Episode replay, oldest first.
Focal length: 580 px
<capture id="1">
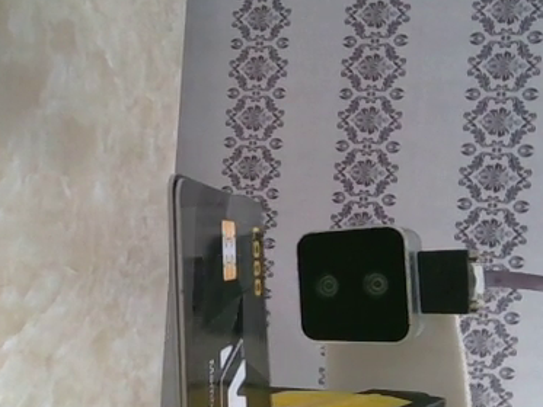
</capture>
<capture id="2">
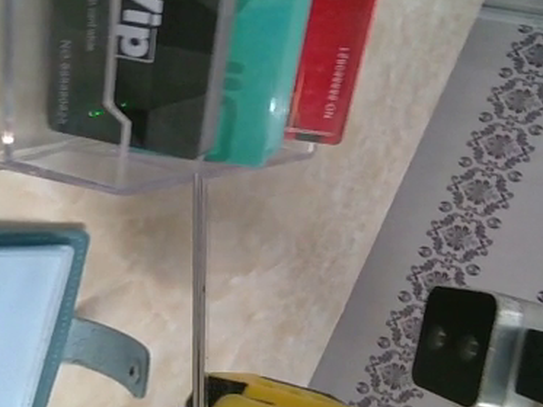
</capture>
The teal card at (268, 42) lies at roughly 19.3 centimetres from the camera.
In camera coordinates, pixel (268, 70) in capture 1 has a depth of 70.4 centimetres.
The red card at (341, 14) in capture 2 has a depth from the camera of 21.5 centimetres.
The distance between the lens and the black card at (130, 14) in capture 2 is 16.9 centimetres.
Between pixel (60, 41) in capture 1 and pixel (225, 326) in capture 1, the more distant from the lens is pixel (60, 41) in capture 1.
